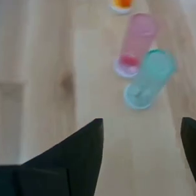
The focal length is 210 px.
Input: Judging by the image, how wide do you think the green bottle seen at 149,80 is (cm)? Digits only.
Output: 2.1
